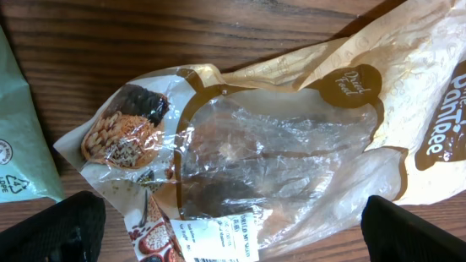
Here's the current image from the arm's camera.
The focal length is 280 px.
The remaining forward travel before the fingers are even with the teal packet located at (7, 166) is 0.7 in.
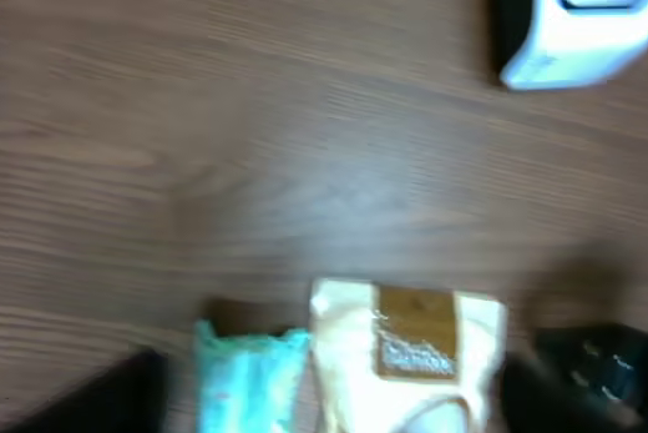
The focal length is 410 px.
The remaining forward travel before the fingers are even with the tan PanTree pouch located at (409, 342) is 6.0 in.
